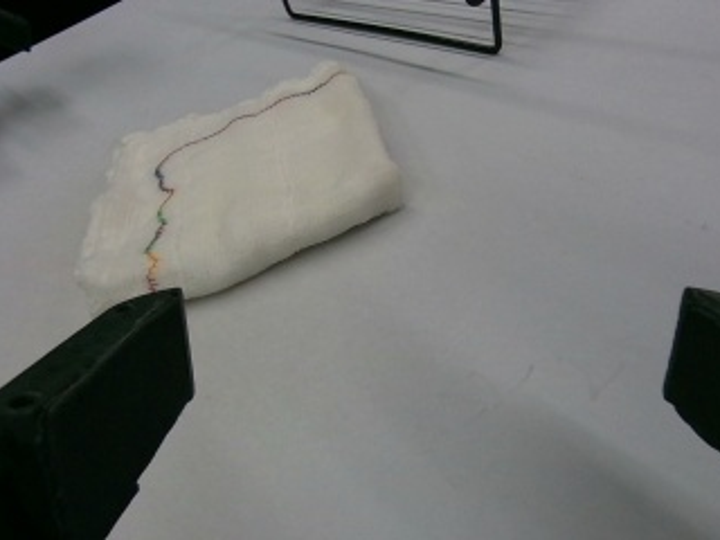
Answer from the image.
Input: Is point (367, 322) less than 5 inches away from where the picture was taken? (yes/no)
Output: No.
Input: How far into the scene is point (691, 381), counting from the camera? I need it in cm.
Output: About 8.0 centimetres.
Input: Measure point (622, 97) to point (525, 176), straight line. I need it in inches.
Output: About 2.6 inches.
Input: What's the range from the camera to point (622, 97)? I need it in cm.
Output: About 21.7 centimetres.
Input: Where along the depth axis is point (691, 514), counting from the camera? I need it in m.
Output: About 0.111 metres.
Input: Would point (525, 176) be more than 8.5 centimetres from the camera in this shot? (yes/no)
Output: Yes.
